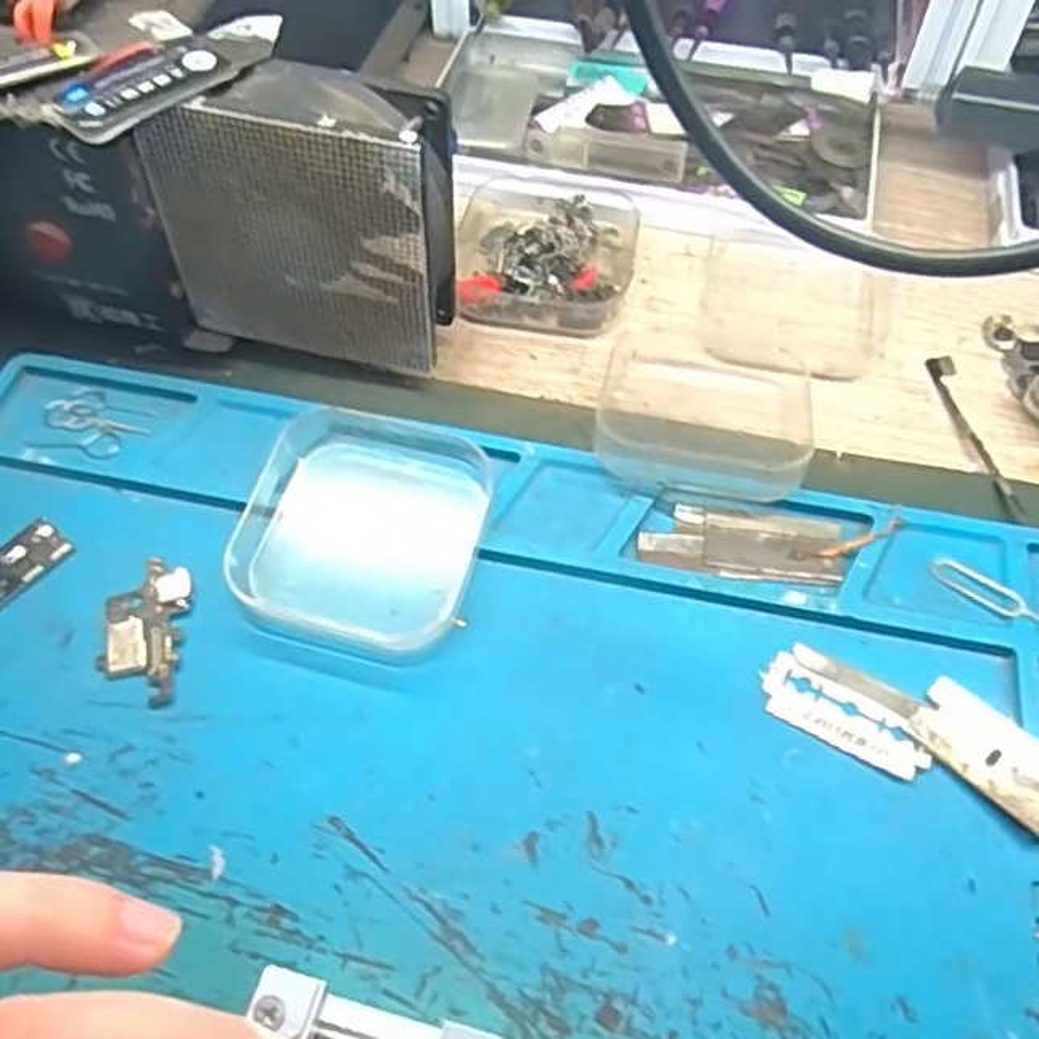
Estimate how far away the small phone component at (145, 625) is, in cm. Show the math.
Edge pixels: (181, 566), (152, 708)
True size: about 3.9 cm
Size in the image = sqrt((181 - 152)^2 + (708 - 566)^2) = 145 px
Focal length: about 920 px
Depth = focal length * true size / size in the image = 920 * 3.9 / 145 = 24.7 cm
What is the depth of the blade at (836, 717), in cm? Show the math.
Edge pixels: (761, 672), (924, 772)
True size: about 4.8 cm
Size in the image = sqrt((924 - 761)^2 + (772 - 672)^2) = 191 px
Depth = focal length * true size / size in the image = 920 * 4.8 / 191 = 23.1 cm
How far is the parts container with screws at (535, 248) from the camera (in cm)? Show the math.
Edge pixels: (455, 257), (635, 257)
True size: about 6.4 cm
Size in the image = 635 - 455 = 180 px
Depth = focal length * true size / size in the image = 920 * 6.4 / 180 = 32.7 cm
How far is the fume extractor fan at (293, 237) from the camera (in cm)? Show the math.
Edge pixels: (140, 158), (452, 158)
True size: about 9.2 cm
Size in the image = 452 - 140 = 312 px
Depth = focal length * true size / size in the image = 920 * 9.2 / 312 = 27.1 cm
